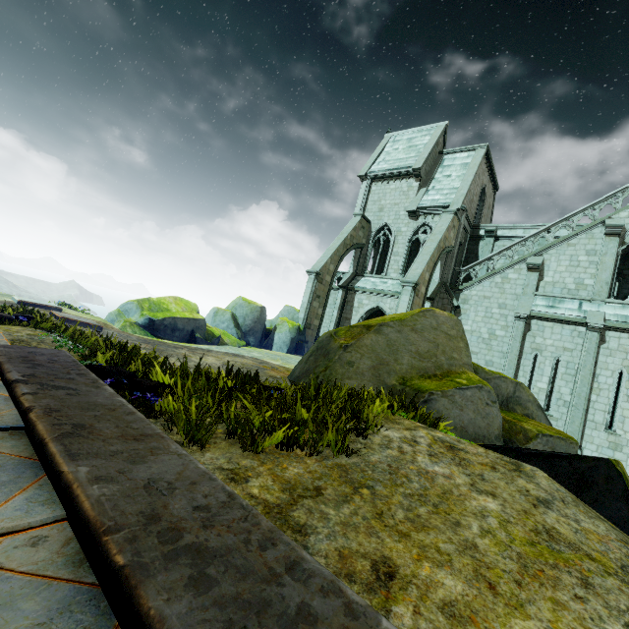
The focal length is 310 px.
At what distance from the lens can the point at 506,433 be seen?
824cm

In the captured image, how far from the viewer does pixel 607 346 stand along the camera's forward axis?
51.0 feet

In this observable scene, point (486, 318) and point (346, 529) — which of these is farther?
point (486, 318)

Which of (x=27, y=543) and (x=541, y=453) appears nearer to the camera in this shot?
(x=27, y=543)

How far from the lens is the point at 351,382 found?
25.2 ft

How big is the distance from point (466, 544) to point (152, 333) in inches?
476

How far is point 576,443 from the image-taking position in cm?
873

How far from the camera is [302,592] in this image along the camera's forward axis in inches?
49.6

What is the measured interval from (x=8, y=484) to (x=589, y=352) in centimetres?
2054

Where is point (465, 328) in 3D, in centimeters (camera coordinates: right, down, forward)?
(983, 93, 2050)

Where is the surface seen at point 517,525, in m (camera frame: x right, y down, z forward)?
(1.56, 1.62, 2.41)

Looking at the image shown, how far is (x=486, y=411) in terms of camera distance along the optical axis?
7711 mm

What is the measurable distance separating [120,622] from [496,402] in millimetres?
8772

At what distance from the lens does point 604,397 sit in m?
15.2

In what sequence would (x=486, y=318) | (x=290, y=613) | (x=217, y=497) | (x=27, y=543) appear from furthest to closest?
1. (x=486, y=318)
2. (x=217, y=497)
3. (x=27, y=543)
4. (x=290, y=613)

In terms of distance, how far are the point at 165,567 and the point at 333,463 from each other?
1924 millimetres

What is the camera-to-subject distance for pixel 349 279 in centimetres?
2483

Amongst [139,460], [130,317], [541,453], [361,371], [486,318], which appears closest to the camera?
[139,460]

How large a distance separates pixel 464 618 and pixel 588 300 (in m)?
20.7

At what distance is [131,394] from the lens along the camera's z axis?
11.9 feet

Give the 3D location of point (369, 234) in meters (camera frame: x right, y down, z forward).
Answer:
(4.45, -6.53, 25.66)

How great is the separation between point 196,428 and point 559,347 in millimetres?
19726

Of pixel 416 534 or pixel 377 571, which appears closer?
pixel 377 571
